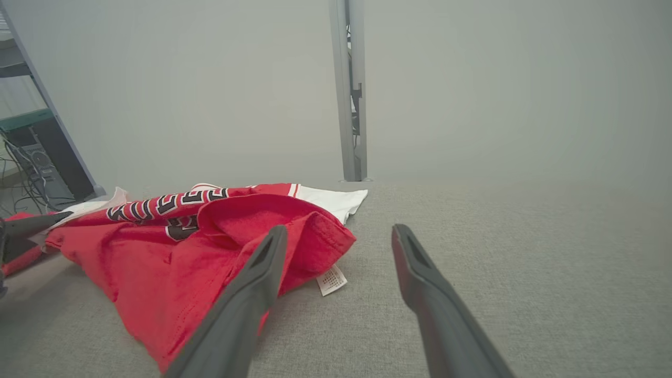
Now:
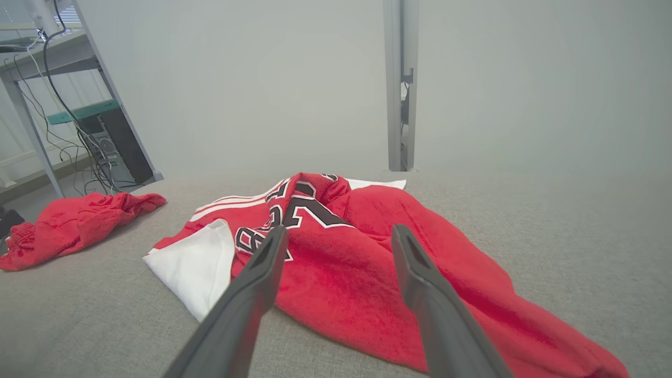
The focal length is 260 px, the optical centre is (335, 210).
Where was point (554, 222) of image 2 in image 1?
[482, 225]
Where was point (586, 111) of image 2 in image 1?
[513, 123]
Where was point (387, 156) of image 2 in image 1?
[341, 167]
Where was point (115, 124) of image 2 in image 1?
[50, 135]
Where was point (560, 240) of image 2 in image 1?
[486, 240]
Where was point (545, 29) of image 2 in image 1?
[476, 51]
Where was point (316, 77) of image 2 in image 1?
[268, 90]
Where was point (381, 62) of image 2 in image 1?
[331, 77]
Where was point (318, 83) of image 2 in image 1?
[271, 96]
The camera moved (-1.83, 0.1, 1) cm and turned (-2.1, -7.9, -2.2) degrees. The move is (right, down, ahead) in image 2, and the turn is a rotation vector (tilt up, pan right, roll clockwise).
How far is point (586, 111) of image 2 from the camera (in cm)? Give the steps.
Same point in image 1: (513, 123)
Lens distortion: too large to triangulate
Depth ≈ 54.3 cm
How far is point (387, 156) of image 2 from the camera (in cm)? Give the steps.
Same point in image 1: (341, 167)
Lens distortion: small
With the camera's turn undone = (341, 167) rotated by (2.1, 7.9, 2.2) degrees = (379, 157)
Shift in x = 379 - 387 = -8 px, too small to triangulate
Depth ≈ 74.8 cm
